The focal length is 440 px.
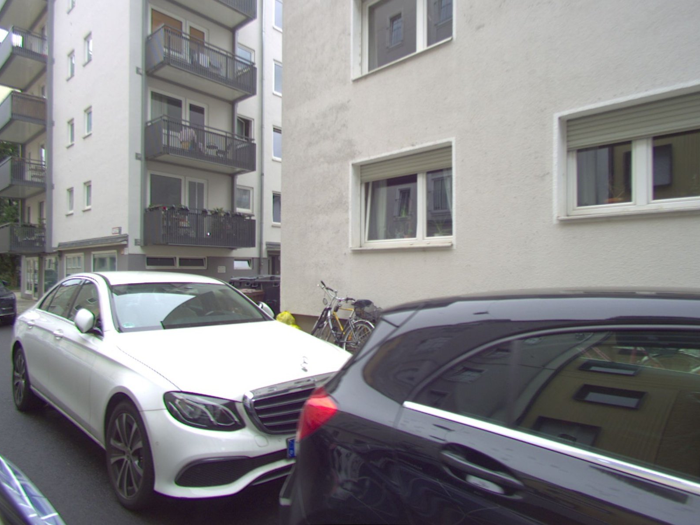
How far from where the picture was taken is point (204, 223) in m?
16.3

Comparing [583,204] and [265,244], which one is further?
[265,244]

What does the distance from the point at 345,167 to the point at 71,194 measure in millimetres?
16064

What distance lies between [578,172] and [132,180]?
13.5 m

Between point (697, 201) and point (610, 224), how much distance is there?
79 centimetres

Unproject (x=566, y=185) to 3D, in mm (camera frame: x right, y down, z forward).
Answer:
(2588, -895, 5159)

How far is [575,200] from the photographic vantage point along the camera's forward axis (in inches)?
203

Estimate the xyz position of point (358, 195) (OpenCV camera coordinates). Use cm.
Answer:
(16, -111, 750)

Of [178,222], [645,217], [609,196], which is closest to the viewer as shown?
[645,217]

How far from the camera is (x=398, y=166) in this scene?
692cm

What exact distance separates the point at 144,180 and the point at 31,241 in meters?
11.3

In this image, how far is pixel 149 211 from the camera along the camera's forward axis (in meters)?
14.2

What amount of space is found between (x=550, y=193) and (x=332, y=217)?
3721 mm

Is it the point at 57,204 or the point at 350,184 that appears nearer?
the point at 350,184

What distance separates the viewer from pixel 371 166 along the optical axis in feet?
24.0

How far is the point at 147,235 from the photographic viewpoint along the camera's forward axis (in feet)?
46.5

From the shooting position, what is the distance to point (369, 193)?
25.9 ft

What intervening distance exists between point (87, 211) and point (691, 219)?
60.0ft

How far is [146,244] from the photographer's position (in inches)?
560

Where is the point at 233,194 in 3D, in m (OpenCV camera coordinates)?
(-4.47, -2.53, 16.90)

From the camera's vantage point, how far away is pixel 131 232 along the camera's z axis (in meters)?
14.3

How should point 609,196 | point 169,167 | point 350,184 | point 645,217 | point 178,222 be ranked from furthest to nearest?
point 169,167 → point 178,222 → point 350,184 → point 609,196 → point 645,217

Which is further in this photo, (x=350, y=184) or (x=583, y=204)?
(x=350, y=184)
